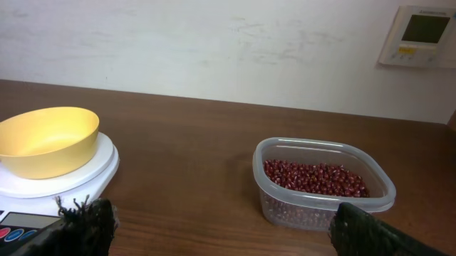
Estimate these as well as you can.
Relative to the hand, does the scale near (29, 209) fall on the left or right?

left

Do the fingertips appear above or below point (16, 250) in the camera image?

above

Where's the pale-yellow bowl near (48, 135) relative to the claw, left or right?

left

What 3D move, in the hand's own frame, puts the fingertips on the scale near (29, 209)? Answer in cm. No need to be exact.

left: 22cm / down: 12cm / forward: 12cm

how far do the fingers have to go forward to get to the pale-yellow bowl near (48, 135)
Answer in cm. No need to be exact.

around 23cm

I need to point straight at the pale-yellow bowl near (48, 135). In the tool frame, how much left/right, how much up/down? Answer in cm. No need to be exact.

left: 26cm / down: 8cm

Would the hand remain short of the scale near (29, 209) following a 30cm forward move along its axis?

no

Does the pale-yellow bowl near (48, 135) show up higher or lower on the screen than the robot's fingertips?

higher

